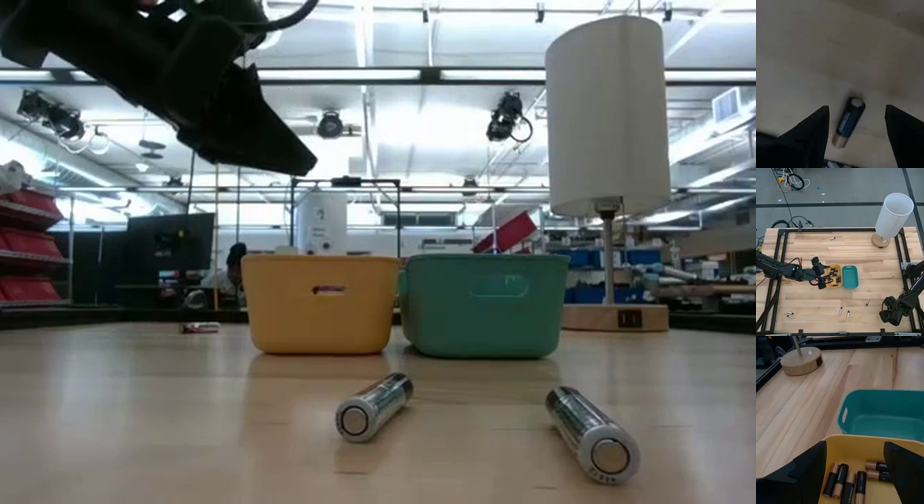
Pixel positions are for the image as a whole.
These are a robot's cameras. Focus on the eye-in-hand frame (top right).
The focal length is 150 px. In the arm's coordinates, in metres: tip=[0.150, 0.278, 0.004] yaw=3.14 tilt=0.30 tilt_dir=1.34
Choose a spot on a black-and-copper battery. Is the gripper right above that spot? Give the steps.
Black-and-copper battery: at (850, 122)
Spot straight below the gripper: (856, 107)
Error right in the picture ≈ -0.004 m
Error up in the picture ≈ -0.013 m
Picture right, in the arm's axes = (cos(yaw), sin(yaw)) = (cos(3.14), sin(3.14)) = (-1.000, 0.002)
Picture up, in the arm's axes = (-sin(yaw), cos(yaw)) = (-0.002, -1.000)
Move = error right × picture right + error up × picture up = -0.004 × (-1.000, 0.002) + (-0.013) × (-0.002, -1.000) = (0.004, 0.013) m
Target = tip + move = (0.150, 0.278) + (0.004, 0.013) = (0.154, 0.291) m
Length of the move = √(0.004² + 0.013²) = 0.014 m
Lined up (within 0.02 m)? 0.014 < 0.02, so yes
